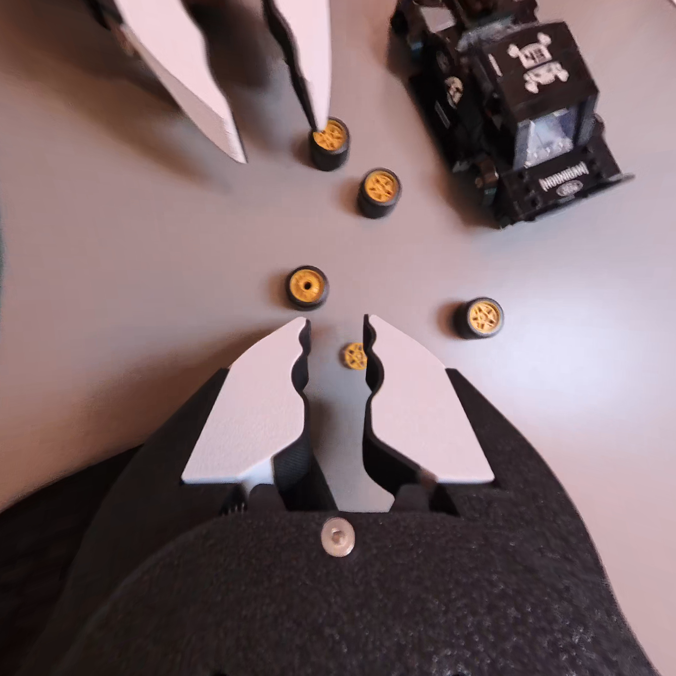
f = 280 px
1. camera to the grey worktop seen at (512, 365) distance pls
(Unit: mm)
172 millimetres.
2. Looking at this photo, what's the depth of the capped wheel seen at (479, 317) (mm)?
158 millimetres.
3. how about the small gold hub cap seen at (355, 356), is it farther than 70 millimetres from the camera
Answer yes or no.
Yes.
4. How far is it from the grey worktop seen at (512, 365) over to the small gold hub cap seen at (355, 356) (mm)?
96 millimetres.
